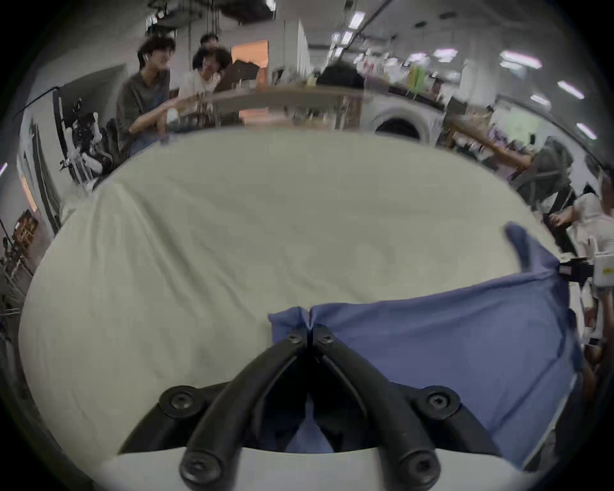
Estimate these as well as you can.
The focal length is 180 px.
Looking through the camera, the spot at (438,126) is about 84.4 cm away.
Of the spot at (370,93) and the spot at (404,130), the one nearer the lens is the spot at (370,93).
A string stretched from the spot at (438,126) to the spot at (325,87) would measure 79.2 cm.
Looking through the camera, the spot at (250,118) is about 84.4 cm away.
